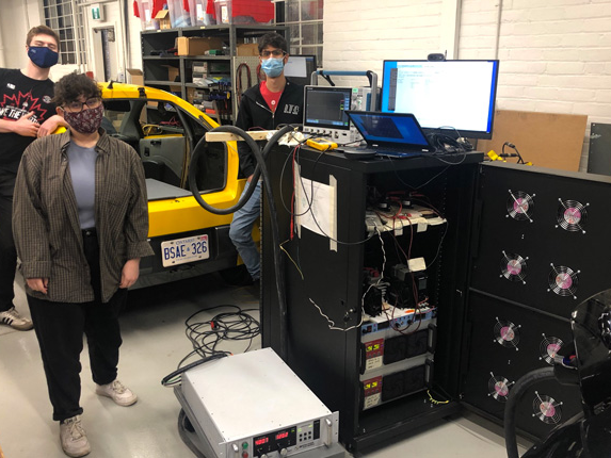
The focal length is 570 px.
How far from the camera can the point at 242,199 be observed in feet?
8.90

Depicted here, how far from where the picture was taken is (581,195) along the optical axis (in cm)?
222

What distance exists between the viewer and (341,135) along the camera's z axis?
2.55 m

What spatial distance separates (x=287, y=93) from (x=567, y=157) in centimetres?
184

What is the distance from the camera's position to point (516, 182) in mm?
2424

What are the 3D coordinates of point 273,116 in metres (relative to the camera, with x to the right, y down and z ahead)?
(-0.21, -0.74, 3.73)

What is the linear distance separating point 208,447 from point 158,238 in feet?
5.09

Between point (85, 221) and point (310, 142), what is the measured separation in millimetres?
1008

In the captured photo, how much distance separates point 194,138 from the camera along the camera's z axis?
417cm

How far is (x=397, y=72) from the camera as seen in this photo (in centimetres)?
368

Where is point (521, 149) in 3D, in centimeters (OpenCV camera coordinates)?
(146, -54, 388)

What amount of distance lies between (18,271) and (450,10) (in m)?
4.06

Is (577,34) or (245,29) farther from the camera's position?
(245,29)

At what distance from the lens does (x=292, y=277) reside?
2767 millimetres

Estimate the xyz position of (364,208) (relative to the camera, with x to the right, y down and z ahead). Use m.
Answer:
(0.23, -0.08, 2.26)

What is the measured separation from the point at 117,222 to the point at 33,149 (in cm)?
44

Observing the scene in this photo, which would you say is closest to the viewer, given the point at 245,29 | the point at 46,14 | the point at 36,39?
the point at 36,39

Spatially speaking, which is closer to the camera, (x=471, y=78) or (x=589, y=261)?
(x=589, y=261)

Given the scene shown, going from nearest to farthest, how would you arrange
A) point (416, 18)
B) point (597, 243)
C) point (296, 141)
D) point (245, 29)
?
point (597, 243) → point (296, 141) → point (416, 18) → point (245, 29)

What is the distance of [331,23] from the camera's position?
17.8 feet

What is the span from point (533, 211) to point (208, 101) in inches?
184

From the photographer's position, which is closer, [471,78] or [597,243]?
[597,243]

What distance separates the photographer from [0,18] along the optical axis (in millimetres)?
12667
